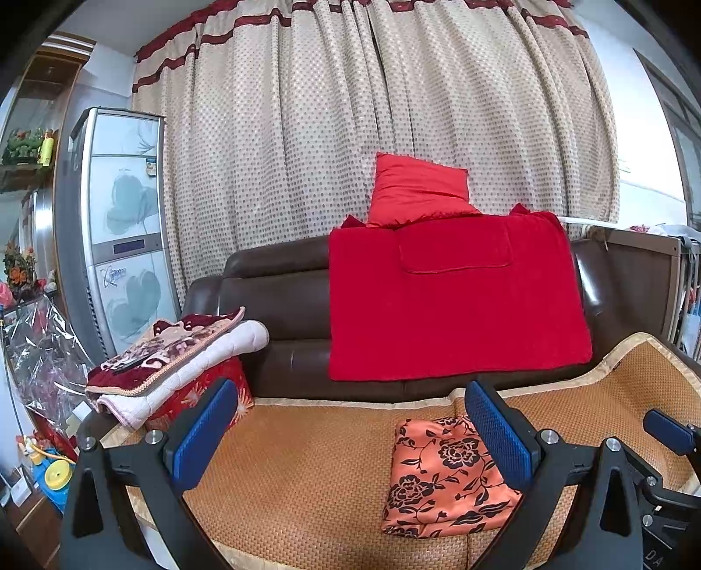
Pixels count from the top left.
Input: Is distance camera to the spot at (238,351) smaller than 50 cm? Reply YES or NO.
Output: NO
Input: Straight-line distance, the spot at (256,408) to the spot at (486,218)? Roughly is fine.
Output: 98 cm
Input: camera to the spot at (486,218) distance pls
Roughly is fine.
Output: 82 cm
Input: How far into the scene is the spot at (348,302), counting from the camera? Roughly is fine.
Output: 84 cm
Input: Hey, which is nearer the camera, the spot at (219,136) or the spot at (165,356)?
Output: the spot at (165,356)
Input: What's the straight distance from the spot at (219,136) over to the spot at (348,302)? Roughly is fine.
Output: 105 cm
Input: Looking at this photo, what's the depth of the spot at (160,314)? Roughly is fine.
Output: 112 cm
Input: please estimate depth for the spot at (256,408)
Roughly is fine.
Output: 74 cm
